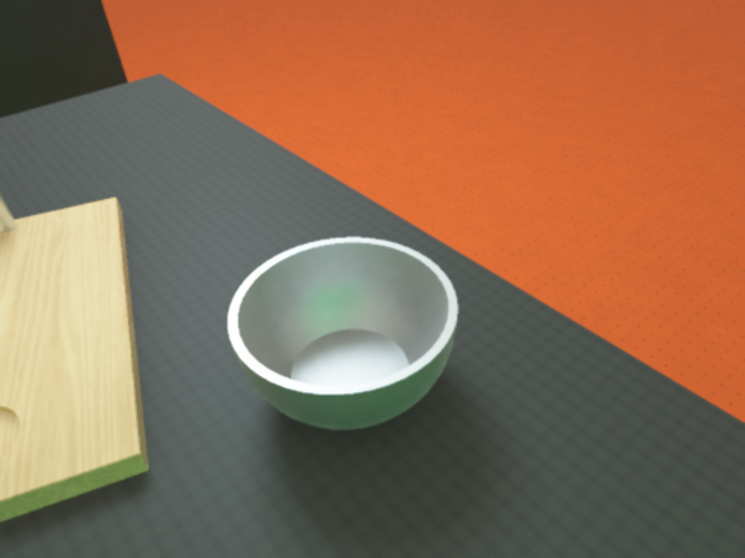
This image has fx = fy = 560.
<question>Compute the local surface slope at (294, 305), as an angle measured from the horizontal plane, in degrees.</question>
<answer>65</answer>
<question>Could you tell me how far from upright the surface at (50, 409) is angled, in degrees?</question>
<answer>90</answer>
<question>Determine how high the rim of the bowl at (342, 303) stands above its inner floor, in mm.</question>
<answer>43</answer>
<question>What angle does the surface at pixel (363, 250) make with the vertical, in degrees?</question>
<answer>3</answer>
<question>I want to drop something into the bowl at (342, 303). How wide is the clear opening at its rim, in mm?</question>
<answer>89</answer>
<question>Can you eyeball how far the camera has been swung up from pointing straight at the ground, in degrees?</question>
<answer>50</answer>
